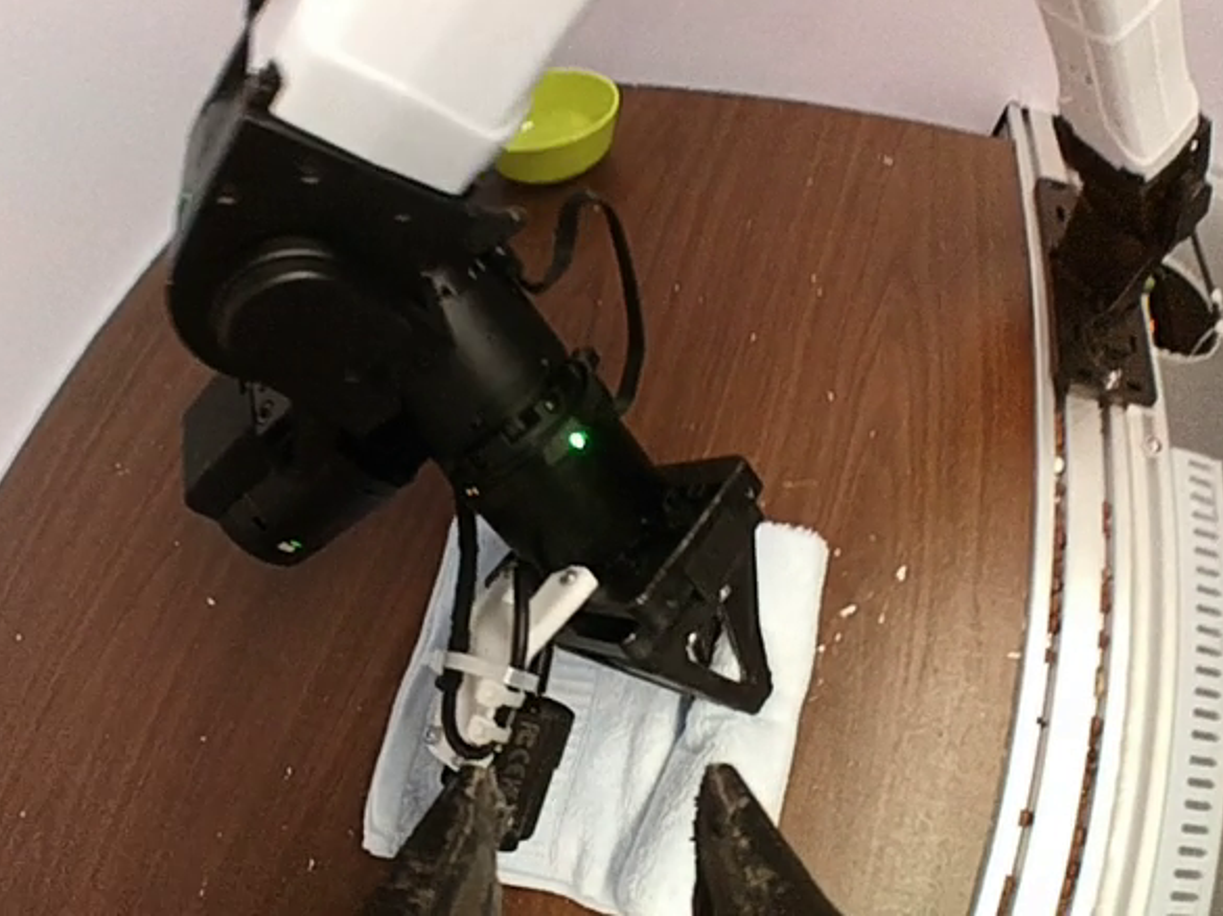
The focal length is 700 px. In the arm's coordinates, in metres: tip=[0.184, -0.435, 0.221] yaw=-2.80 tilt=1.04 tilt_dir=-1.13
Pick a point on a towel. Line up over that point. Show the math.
Towel: at (613, 843)
Going straight down, the gripper lands at: (672, 841)
Offset right in the image ≈ -0.024 m
Offset up in the image ≈ -0.001 m
Image right, in the arm's axes = (cos(yaw), sin(yaw)) = (cos(-2.80), sin(-2.80)) = (-0.942, -0.335)
Image up, in the arm's axes = (-sin(yaw), cos(yaw)) = (0.335, -0.942)
Move = offset right × image right + offset up × image up = -0.024 × (-0.942, -0.335) + (-0.001) × (0.335, -0.942) = (0.022, 0.009) m
Goal = tip + move = (0.184, -0.435) + (0.022, 0.009) = (0.206, -0.426) m
Distance to move = √(0.022² + 0.009²) = 0.024 m
Already lined up (within 0.02 m)? 0.024 ≥ 0.02, so no
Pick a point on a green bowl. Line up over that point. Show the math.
Green bowl: at (557, 151)
Going straight down, the gripper lands at: (672, 841)
Offset right in the image ≈ -0.050 m
Offset up in the image ≈ 0.417 m
Image right, in the arm's axes = (cos(yaw), sin(yaw)) = (cos(-2.80), sin(-2.80)) = (-0.942, -0.335)
Image up, in the arm's axes = (-sin(yaw), cos(yaw)) = (0.335, -0.942)
Move = offset right × image right + offset up × image up = -0.050 × (-0.942, -0.335) + 0.417 × (0.335, -0.942) = (0.187, -0.376) m
Goal = tip + move = (0.184, -0.435) + (0.187, -0.376) = (0.371, -0.811) m
Distance to move = √(0.187² + (-0.376)²) = 0.420 m
Already lined up (within 0.02 m)? 0.420 ≥ 0.02, so no
